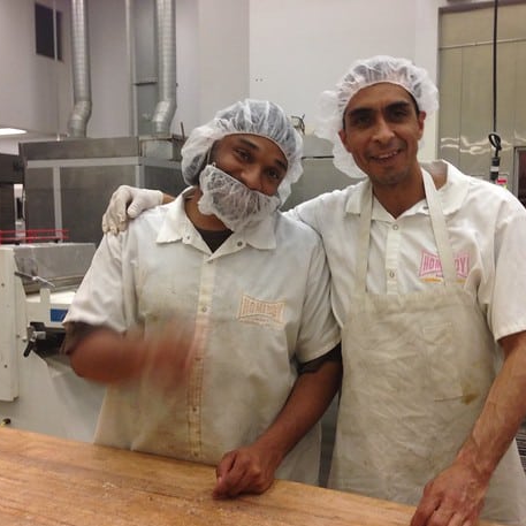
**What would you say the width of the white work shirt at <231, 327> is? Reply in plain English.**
Something like 0.60 m.

